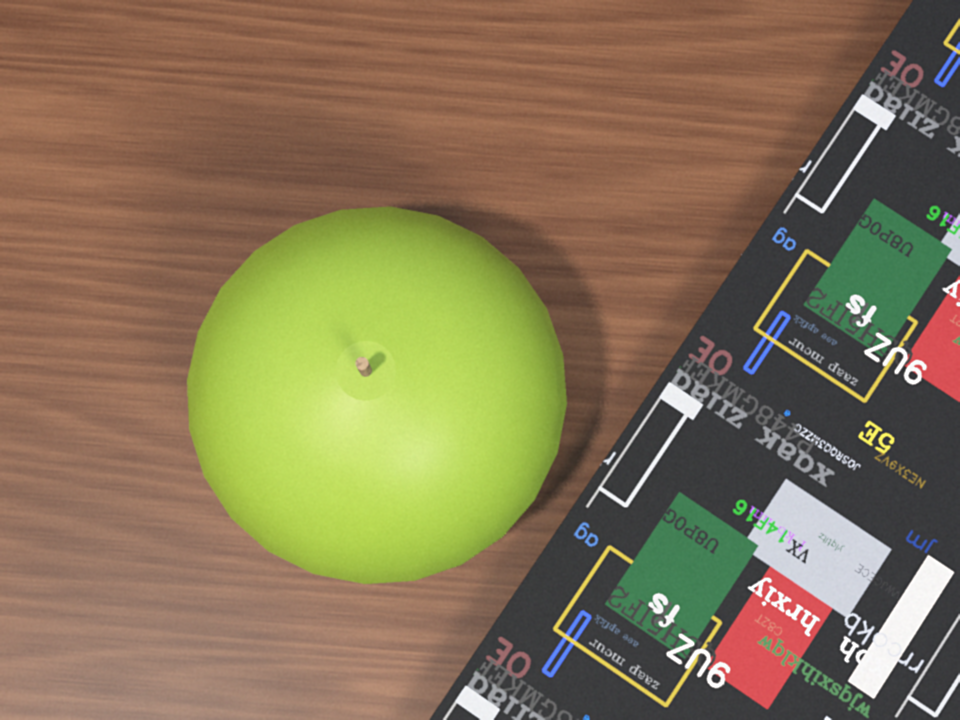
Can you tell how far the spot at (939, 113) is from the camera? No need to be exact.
Depth: 40 cm.
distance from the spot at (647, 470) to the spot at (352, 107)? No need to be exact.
My estimate is 12 cm.
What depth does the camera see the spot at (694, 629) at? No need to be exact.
38 cm, roughly.
